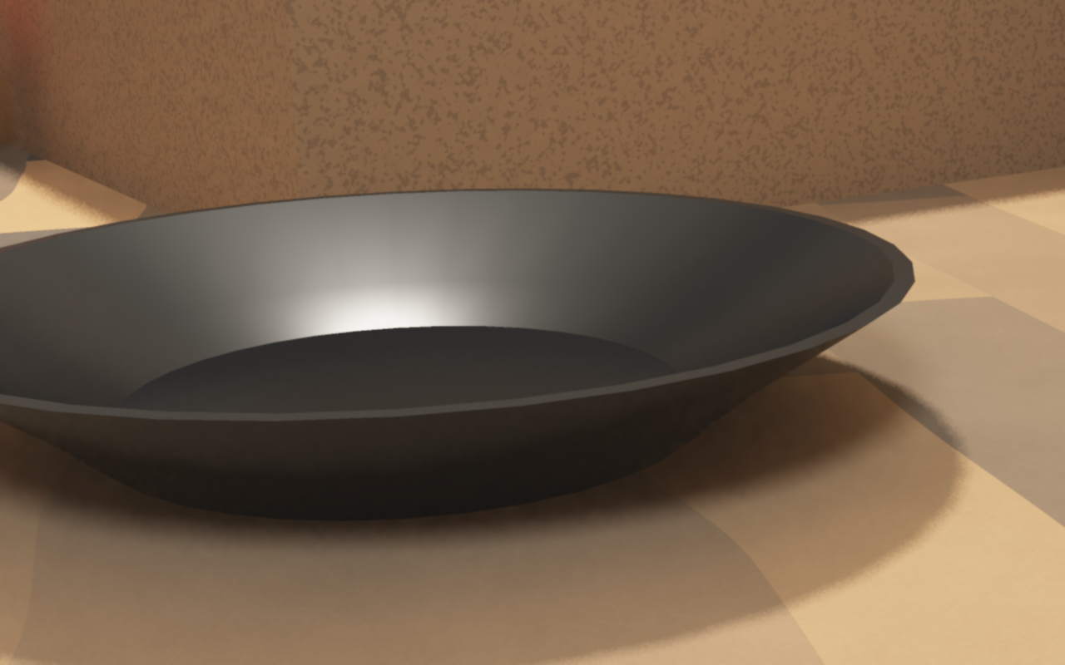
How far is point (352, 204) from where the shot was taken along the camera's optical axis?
34.8cm

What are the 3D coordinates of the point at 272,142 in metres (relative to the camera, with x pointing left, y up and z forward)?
(0.060, 0.044, 0.400)

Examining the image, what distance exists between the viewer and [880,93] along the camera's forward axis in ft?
1.522

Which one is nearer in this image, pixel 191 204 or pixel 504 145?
pixel 504 145

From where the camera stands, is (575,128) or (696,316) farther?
(575,128)

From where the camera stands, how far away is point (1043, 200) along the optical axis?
450mm

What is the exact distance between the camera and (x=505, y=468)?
8.79 inches

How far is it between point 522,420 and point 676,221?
0.130 m

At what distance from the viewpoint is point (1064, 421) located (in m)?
0.265

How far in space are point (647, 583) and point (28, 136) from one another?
0.467 metres

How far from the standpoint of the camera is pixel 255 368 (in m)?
0.299

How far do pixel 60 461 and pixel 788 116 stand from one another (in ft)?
0.799

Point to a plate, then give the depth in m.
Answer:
[418, 341], 0.314 m

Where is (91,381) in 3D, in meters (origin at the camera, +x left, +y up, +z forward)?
(0.072, -0.008, 0.285)

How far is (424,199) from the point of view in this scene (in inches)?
13.77

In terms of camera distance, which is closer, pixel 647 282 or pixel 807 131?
pixel 647 282

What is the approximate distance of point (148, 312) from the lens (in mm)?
313

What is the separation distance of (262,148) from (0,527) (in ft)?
0.602
